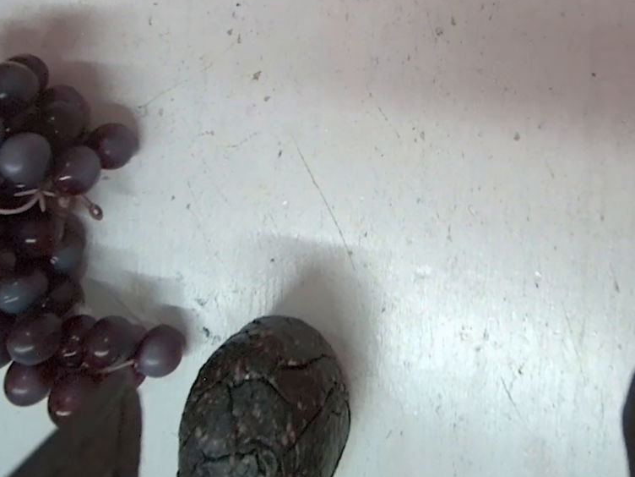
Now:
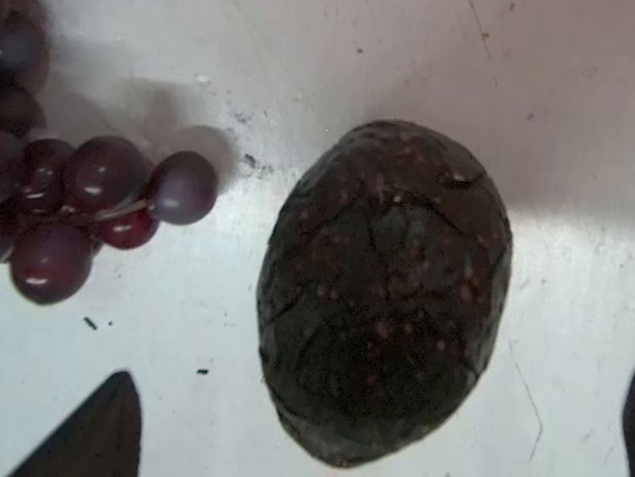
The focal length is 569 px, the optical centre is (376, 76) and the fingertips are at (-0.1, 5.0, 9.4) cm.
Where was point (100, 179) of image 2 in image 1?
[104, 346]
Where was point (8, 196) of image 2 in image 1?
[51, 355]
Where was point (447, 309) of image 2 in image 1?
[273, 452]
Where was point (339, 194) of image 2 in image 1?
[216, 371]
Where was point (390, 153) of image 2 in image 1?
[249, 346]
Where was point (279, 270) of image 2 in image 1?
[185, 417]
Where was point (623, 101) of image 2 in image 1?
[443, 301]
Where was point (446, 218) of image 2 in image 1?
[277, 391]
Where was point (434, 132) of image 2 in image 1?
[300, 325]
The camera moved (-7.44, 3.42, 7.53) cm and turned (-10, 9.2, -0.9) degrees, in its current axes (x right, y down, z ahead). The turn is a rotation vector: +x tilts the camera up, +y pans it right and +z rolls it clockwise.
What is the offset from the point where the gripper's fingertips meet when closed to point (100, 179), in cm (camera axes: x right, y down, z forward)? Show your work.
Same point in image 1: (104, 346)
Lens distortion: small
Corrected for the turn = (104, 346) rotated by (10, -9.2, 0.9) degrees = (1, 246)
Disparity in x = 1 - 100 = -99 px
Pixels from centre = 1 - 376 = -375 px
Depth = (focal length · move right - pixels from centre · move ahead) / disparity = (569 · (-7.44) - (-375) · 7.53) / (-99) = (-4233.36 - (-2823.75)) / (-99) = -1409.61 / (-99) = 14.2 cm
Right of the camera ≈ -6.9 cm
Down from the camera ≈ 2.4 cm
Offset = (right, down, depth) - fingertips = (-6.9, 2.4, 14.2) - (-0.1, 5.0, 9.4) = (-6.8, -2.6, 4.8) cm
Is that point where the fingertips would close? no
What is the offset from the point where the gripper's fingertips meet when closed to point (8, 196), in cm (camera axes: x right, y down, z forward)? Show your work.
Same point in image 1: (51, 355)
Lens distortion: small
Corrected for the turn = (51, 355) rotated by (10, -9.2, 0.9) degrees = (-58, 258)
Disparity in x = -58 - 8 = -66 px
Pixels from centre = -58 - 376 = -434 px
Depth = (focal length · move right - pixels from centre · move ahead) / disparity = (569 · (-7.44) - (-434) · 7.53) / (-66) = (-4233.36 - (-3268.02)) / (-66) = -965.34 / (-66) = 14.6 cm
Right of the camera ≈ -9.5 cm
Down from the camera ≈ 2.9 cm
Offset = (right, down, depth) - fingertips = (-9.5, 2.9, 14.6) - (-0.1, 5.0, 9.4) = (-9.4, -2.1, 5.2) cm
Is that point where the fingertips would close? no
